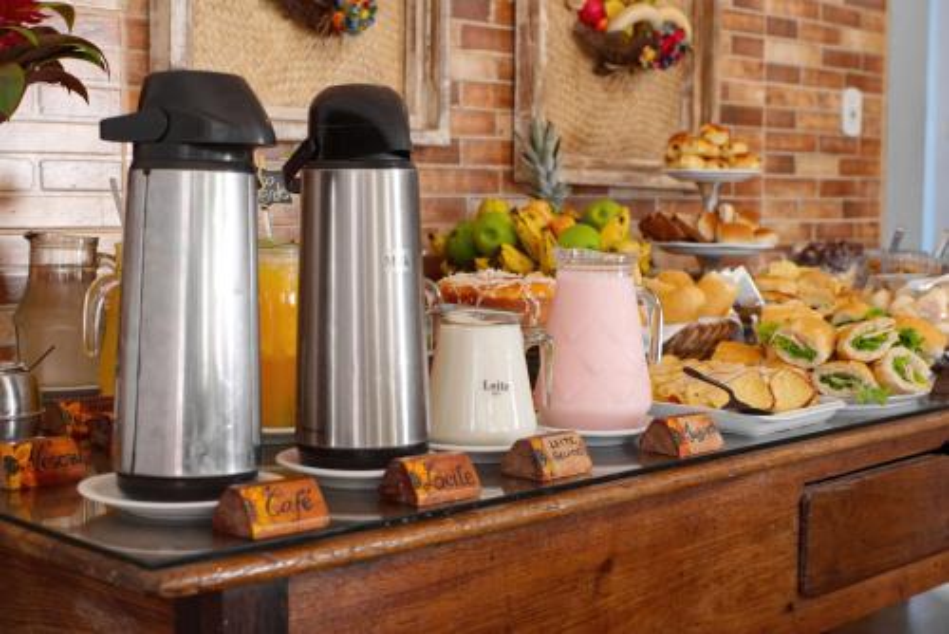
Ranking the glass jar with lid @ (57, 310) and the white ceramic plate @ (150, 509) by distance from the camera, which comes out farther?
the glass jar with lid

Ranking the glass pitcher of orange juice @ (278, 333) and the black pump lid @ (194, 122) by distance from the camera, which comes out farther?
the glass pitcher of orange juice

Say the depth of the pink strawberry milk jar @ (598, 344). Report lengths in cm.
226.4 centimeters

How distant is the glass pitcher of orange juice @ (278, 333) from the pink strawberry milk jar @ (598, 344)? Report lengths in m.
0.348 meters

